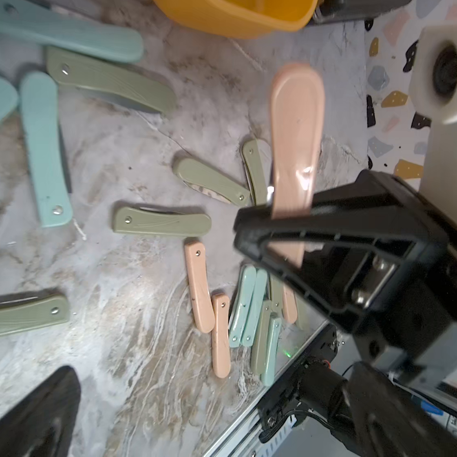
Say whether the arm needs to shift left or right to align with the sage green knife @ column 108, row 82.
left

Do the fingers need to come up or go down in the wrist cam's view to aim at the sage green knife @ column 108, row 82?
up

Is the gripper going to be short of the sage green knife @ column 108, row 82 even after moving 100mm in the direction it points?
yes

